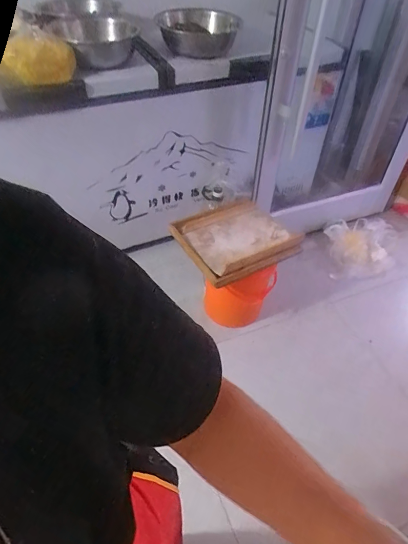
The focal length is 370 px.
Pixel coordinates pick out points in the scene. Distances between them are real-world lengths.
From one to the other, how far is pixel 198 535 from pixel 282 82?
1.367m

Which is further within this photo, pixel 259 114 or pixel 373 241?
pixel 373 241

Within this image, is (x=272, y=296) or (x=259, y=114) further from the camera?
(x=272, y=296)

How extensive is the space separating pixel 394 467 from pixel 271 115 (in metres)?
1.244

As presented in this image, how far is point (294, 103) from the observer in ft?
3.876

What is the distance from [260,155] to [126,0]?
652 millimetres

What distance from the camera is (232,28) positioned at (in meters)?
1.131

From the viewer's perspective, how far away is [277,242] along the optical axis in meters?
1.283

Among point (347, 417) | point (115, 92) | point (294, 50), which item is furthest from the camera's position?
point (347, 417)

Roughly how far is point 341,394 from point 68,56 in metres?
1.409

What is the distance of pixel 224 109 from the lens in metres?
1.329

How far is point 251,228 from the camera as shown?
4.386 feet

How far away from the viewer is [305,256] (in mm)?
1703

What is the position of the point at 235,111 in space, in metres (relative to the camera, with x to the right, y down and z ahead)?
(0.113, -0.576, 1.328)

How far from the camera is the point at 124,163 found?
54.40 inches

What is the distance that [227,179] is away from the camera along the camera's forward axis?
1527 millimetres

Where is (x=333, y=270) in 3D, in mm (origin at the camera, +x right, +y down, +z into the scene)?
(593, -5, 1681)

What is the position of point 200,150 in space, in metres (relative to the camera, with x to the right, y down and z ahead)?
(-0.015, -0.474, 1.448)

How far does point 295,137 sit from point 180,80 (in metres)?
0.438

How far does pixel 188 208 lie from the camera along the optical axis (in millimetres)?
1592

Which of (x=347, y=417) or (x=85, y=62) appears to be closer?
(x=85, y=62)

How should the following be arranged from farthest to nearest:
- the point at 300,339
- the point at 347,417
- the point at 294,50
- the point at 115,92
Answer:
the point at 300,339
the point at 347,417
the point at 115,92
the point at 294,50

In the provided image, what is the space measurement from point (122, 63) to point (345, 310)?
1.262m
